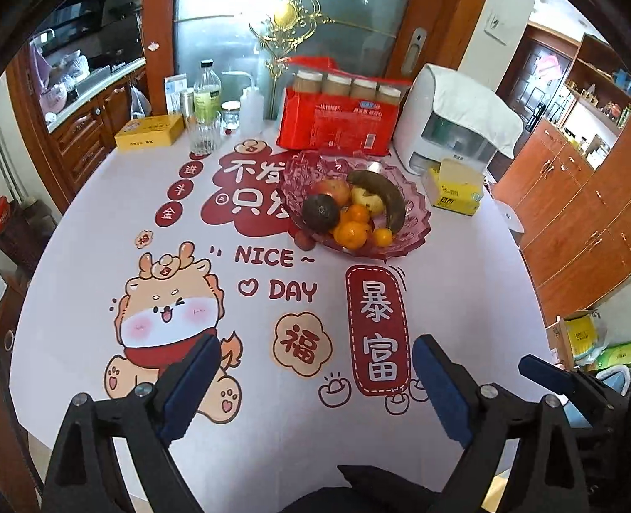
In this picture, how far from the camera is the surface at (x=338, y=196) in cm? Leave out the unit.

42.9

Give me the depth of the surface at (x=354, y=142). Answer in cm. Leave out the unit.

57.8

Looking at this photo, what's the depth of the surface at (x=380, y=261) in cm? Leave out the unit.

43.4

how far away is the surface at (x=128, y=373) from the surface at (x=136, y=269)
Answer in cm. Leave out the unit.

16.8

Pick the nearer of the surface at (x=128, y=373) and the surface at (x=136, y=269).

surface at (x=128, y=373)

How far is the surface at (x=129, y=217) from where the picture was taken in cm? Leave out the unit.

39.2

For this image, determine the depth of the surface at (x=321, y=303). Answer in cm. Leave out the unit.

37.0

